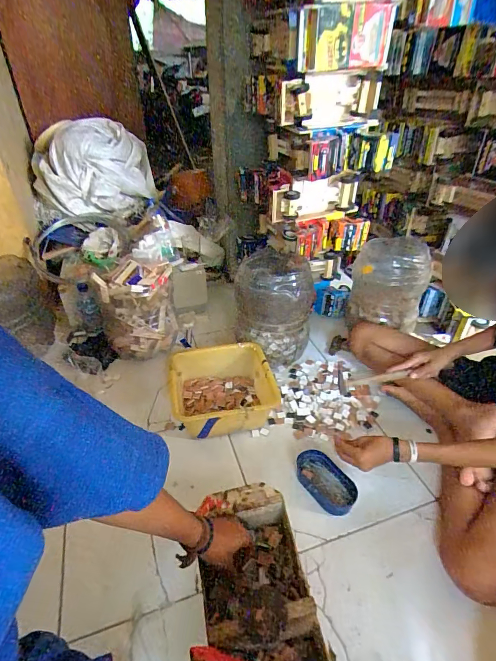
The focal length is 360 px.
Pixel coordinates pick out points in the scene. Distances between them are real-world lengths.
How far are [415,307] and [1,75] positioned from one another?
1680mm

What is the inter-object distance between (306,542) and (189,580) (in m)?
0.243

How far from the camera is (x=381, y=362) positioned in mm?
1091

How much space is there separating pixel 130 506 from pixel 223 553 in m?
0.288

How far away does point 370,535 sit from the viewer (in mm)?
744

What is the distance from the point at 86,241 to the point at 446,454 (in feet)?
4.338

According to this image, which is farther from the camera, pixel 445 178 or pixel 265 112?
pixel 445 178

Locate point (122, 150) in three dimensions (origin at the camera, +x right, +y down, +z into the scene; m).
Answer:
(-0.465, -0.665, 1.336)

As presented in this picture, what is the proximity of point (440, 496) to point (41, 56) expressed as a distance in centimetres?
181.7

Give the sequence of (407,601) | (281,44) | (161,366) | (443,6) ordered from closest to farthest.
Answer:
(407,601) < (281,44) < (161,366) < (443,6)

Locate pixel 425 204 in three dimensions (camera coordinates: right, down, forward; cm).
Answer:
(73.0, -51.9, 149.0)

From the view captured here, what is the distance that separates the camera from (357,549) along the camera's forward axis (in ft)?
2.381

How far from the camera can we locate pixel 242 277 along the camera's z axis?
3.314 feet

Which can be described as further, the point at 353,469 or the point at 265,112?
the point at 265,112

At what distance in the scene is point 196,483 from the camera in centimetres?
84.5

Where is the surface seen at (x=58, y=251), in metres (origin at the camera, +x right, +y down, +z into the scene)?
(-0.692, -0.289, 1.318)

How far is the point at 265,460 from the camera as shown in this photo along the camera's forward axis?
89.9cm

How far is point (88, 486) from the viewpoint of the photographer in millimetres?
330

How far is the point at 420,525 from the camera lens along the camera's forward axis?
75.3cm

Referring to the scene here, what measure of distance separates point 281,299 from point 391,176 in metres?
1.109

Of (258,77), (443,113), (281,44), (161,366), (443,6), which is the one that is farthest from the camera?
(443,6)

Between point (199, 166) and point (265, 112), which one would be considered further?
point (199, 166)

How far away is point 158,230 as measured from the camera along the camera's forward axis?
4.107ft
